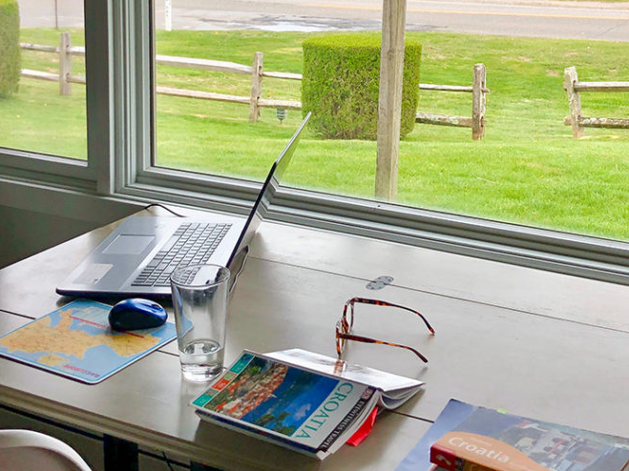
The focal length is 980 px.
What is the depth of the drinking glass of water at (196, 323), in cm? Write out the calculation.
Opposite edges: (200, 264), (200, 382)
Physical size ≈ 17.0 cm
Apparent size = 382 - 264 = 118 px
Depth = focal length × physical size / apparent size = 980 × 17.0 / 118 = 141.2 cm
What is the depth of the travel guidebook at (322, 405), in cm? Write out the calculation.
Opposite edges: (193, 405), (423, 385)
Physical size ≈ 29.7 cm
Apparent size = √((423 - 193)² + (405 - 385)²) = 231 px
Depth = focal length × physical size / apparent size = 980 × 29.7 / 231 = 126.0 cm
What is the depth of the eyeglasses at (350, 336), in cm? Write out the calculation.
Opposite edges: (335, 327), (435, 332)
Physical size ≈ 15.3 cm
Apparent size = √((435 - 335)² + (332 - 327)²) = 100 px
Depth = focal length × physical size / apparent size = 980 × 15.3 / 100 = 149.9 cm
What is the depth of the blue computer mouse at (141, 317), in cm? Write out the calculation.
Opposite edges: (107, 316), (167, 316)
Physical size ≈ 9.5 cm
Apparent size = 167 - 107 = 60 px
Depth = focal length × physical size / apparent size = 980 × 9.5 / 60 = 155.2 cm
